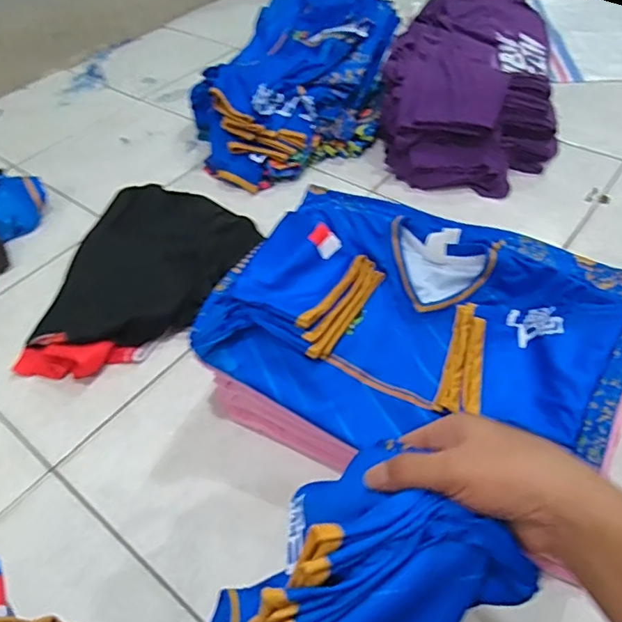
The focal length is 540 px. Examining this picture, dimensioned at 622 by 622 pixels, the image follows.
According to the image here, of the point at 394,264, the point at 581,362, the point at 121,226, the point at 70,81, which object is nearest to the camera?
the point at 581,362

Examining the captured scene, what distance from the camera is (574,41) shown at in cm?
174.7

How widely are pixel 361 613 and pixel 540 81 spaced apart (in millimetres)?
1211

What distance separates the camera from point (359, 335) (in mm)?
721

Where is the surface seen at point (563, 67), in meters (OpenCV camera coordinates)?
(0.719, -0.694, 1.530)

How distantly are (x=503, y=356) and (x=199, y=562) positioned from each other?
463 millimetres

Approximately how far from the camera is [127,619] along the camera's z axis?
64.8 centimetres

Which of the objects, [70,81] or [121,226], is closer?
[121,226]

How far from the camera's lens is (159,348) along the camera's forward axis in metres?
0.917

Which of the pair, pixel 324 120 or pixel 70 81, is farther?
pixel 70 81

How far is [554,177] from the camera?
47.35 inches

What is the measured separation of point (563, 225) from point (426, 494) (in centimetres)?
90.5

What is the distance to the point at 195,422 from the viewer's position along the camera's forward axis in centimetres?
81.8

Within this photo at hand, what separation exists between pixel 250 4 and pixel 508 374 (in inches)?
78.98

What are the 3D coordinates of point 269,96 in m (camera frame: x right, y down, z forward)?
(-0.094, -0.481, 1.209)

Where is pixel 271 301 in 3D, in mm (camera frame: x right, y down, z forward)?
(-52, -13, 709)

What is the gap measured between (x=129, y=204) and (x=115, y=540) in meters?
0.689

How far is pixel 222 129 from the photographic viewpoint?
49.28 inches

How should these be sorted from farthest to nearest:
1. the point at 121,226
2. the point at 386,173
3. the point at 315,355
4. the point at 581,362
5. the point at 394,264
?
the point at 386,173 → the point at 121,226 → the point at 394,264 → the point at 315,355 → the point at 581,362

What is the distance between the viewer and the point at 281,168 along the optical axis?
121.9cm

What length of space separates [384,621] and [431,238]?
553 mm

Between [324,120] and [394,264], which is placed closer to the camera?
[394,264]

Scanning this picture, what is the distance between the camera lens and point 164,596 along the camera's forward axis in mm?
665
